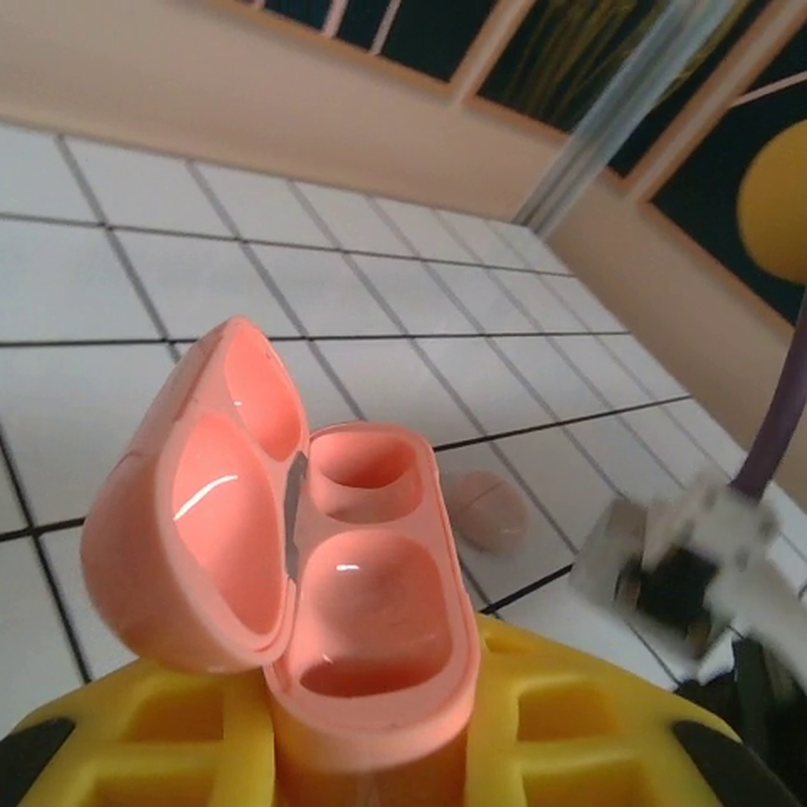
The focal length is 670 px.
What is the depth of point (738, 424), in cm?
75.5
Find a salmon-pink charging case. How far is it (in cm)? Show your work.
Position in the image: (226, 505)
Edge pixels: (130, 445), (474, 674)
Span in the image = sqrt((474 - 130)^2 + (674 - 445)^2) = 413 px
Physical span: about 4.0 cm
Depth = focal length * physical span / span in the image = 670 * 4.0 / 413 = 6.5 cm
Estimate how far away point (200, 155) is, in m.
0.564
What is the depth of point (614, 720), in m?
0.063
